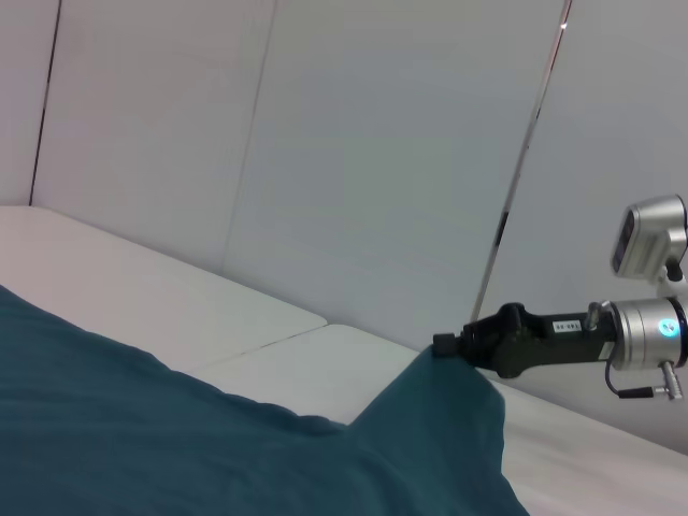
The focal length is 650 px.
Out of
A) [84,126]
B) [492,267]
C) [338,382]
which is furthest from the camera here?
[84,126]

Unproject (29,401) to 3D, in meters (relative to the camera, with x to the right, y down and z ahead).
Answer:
(-0.223, 0.101, 0.480)

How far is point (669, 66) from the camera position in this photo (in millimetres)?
706

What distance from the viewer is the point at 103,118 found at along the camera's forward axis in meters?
1.042

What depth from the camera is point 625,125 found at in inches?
28.72

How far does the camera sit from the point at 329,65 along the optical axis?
87.7 centimetres

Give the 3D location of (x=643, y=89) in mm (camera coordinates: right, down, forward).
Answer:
(333, -188, 719)

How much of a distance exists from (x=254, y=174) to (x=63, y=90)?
374mm

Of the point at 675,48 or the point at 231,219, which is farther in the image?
the point at 231,219

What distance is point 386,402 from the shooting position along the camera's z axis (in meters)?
0.574

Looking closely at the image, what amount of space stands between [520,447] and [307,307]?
380 mm

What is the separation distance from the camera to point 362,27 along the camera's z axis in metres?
0.852

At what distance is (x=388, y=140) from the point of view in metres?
0.851

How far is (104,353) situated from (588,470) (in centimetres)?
45.7

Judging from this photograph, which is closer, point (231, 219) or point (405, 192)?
point (405, 192)

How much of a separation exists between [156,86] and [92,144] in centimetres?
15.3

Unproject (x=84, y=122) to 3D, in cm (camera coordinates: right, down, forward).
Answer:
(-40.4, -22.5, 105.7)

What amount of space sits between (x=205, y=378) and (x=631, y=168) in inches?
20.07

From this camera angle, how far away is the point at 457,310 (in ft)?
2.734

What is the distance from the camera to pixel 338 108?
2.878 ft

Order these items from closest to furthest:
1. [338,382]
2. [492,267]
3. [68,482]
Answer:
[68,482], [338,382], [492,267]

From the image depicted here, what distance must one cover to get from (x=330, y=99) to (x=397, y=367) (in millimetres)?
368
